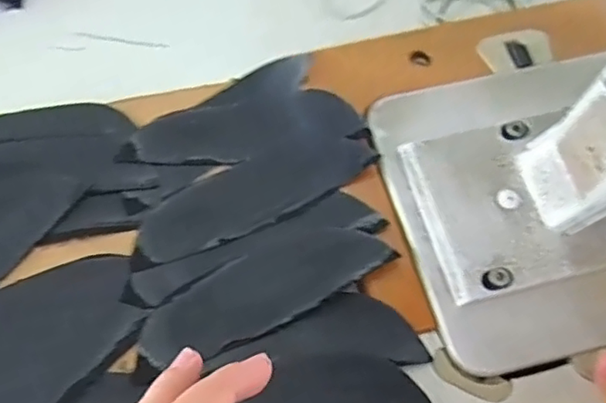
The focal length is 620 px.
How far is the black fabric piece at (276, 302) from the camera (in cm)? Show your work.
Edges: (141, 355), (377, 239)
Physical span: about 14.2 cm
Span in pixels = sqrt((377 - 141)^2 + (355 - 239)^2) = 263 px
Depth = focal length * physical span / span in pixels = 620 * 14.2 / 263 = 33.5 cm
